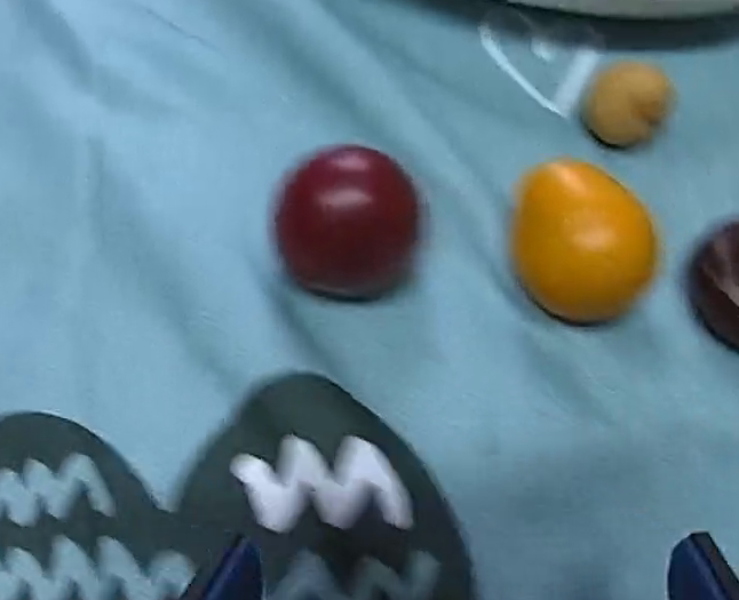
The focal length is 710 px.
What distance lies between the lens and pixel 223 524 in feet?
0.522

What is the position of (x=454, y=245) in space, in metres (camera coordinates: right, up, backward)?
(0.023, 0.015, -0.192)

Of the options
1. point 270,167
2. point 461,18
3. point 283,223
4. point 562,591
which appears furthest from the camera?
point 461,18

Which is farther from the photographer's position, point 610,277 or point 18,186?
point 18,186

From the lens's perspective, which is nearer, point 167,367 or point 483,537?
point 483,537

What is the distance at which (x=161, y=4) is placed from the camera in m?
0.248

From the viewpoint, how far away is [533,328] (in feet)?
0.591

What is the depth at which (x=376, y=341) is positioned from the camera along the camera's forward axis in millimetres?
181

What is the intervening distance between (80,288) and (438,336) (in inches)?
4.05

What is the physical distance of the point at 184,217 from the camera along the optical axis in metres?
0.199

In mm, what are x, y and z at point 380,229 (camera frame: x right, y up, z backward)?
(2, 17, -168)

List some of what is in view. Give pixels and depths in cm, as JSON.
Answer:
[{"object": "small brown fruit", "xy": [626, 104], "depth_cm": 19.4}, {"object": "dark red plum", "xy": [347, 218], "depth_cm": 16.6}, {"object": "yellow fruit", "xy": [582, 240], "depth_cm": 16.1}]

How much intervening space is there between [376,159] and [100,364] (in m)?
0.091

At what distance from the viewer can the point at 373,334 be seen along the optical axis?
0.182 metres

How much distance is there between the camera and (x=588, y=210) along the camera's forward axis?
6.39 inches

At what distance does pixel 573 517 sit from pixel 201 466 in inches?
3.58

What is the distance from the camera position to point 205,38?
236 millimetres

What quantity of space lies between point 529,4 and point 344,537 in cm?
17.8
